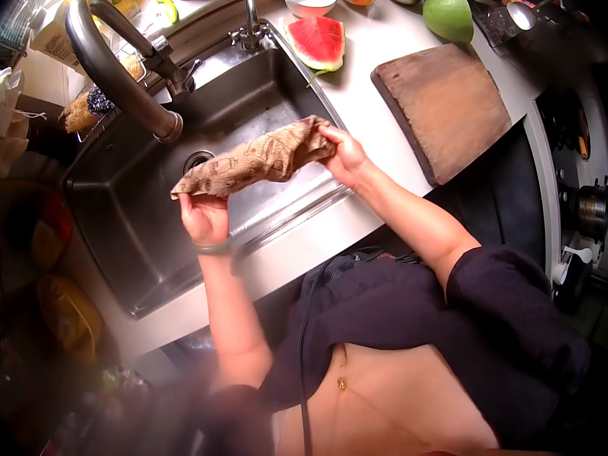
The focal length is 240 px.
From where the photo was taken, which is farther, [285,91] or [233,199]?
[233,199]

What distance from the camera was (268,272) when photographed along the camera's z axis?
44.6 cm

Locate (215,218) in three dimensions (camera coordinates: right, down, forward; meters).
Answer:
(-0.142, -0.014, 0.357)

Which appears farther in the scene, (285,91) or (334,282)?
(285,91)

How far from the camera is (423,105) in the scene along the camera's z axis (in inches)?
15.50

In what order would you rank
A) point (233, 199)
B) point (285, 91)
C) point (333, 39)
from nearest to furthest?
point (333, 39), point (285, 91), point (233, 199)

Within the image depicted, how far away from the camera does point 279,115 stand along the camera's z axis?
0.61 metres

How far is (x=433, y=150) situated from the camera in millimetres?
414

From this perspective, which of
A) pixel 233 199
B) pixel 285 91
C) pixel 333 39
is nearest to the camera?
pixel 333 39

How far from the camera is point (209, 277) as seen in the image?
1.134 feet

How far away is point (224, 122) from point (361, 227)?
0.51 metres

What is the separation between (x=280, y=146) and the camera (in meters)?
0.33

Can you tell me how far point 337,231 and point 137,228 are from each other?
61.1 centimetres

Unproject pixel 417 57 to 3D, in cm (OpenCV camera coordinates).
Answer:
(25.9, -37.5, 37.4)

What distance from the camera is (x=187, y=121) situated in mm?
545

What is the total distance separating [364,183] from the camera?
34.7cm

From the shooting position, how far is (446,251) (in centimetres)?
30.6

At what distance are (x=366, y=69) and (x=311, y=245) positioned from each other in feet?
1.29

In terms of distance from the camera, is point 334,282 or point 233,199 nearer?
point 334,282

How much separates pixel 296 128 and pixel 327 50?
186 millimetres

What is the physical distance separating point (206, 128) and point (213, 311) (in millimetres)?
529

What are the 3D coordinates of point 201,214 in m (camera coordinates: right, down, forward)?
(-0.157, -0.019, 0.334)

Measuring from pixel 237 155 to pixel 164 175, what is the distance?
43.6 centimetres
